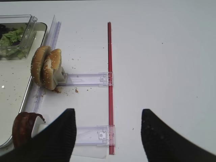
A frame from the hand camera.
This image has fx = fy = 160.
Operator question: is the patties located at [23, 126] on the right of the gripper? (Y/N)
N
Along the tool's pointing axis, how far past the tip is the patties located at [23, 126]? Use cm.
12.7
